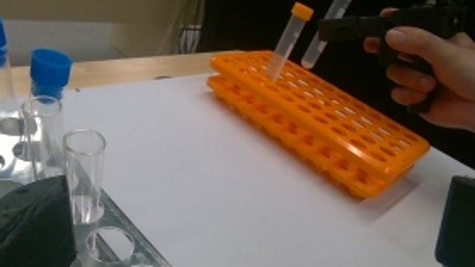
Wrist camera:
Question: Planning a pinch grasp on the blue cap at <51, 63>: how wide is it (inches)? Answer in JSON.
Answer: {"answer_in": 0.6}

